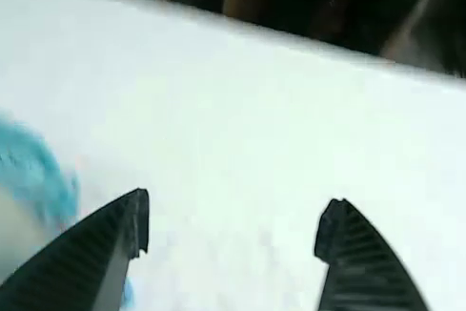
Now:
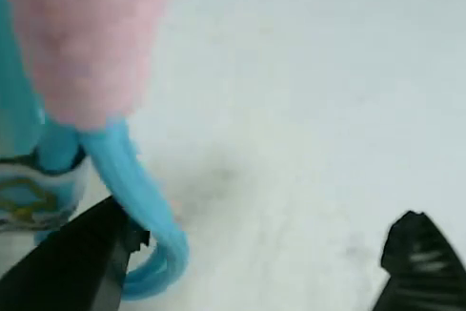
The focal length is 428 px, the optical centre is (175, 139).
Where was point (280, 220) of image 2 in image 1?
[220, 238]
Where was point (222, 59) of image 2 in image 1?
[167, 154]
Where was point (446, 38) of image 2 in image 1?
[309, 85]
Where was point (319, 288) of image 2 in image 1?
[249, 268]
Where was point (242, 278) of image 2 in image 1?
[205, 275]
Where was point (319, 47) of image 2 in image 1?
[225, 124]
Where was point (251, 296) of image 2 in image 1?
[211, 283]
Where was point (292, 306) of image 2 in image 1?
[235, 282]
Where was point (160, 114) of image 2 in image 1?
hidden
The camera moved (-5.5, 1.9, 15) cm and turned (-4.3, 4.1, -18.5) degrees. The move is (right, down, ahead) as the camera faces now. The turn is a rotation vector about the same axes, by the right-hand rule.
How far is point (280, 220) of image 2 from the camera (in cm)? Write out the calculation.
In image 1: (220, 238)
Lens distortion: small
Without the rotation = (220, 238) rotated by (4.3, -4.1, 18.5) degrees = (161, 209)
Parallax in x = 161 - 280 = -119 px
Pixels from centre = 161 - 175 = -14 px
Depth = (focal length * move right - pixels from centre * move ahead) / parallax = (428 * (-5.5) - (-14) * 15) / (-119) = (-2354 - (-210)) / (-119) = -2144 / (-119) = 18.0 cm
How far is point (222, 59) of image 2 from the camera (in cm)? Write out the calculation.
In image 1: (167, 154)
Lens distortion: small
Without the rotation = (167, 154) rotated by (4.3, -4.1, 18.5) degrees = (138, 114)
Parallax in x = 138 - 222 = -84 px
Pixels from centre = 138 - 175 = -37 px
Depth = (focal length * move right - pixels from centre * move ahead) / parallax = (428 * (-5.5) - (-37) * 15) / (-84) = (-2354 - (-555)) / (-84) = -1799 / (-84) = 21.4 cm
